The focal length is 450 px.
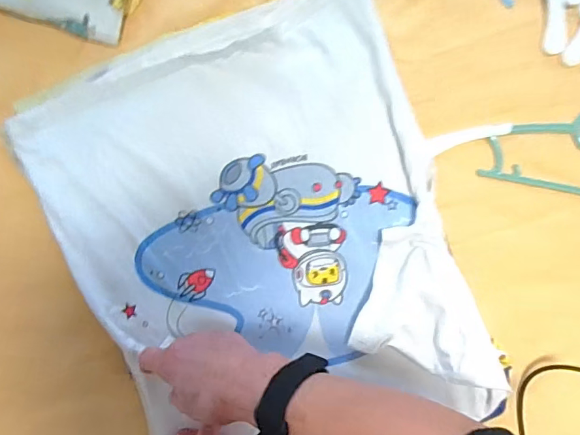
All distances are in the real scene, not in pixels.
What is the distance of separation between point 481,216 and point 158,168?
37.1 cm

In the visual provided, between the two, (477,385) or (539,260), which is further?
(539,260)

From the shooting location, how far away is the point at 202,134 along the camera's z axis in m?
0.49

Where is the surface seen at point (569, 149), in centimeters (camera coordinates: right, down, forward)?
(31.6, -7.7, 52.5)

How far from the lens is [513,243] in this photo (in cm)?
53.0

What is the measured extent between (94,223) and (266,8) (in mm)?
304

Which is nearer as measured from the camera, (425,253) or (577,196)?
(425,253)

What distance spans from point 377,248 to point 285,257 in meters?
0.10

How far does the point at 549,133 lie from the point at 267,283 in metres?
0.36

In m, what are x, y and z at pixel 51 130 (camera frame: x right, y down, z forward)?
(-0.263, -0.096, 0.480)

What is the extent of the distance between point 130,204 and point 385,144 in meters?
0.29

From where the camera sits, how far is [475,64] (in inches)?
20.55

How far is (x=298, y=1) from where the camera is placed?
1.642 feet

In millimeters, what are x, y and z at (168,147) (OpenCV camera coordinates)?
(-135, -77, 488)

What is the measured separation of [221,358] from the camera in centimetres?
36.3

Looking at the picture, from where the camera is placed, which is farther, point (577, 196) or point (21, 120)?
point (577, 196)

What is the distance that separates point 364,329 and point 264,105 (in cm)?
26.6

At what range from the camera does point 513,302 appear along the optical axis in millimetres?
527

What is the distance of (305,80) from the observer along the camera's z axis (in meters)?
0.49

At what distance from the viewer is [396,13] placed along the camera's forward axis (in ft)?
1.70

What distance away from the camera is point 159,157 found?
0.49m
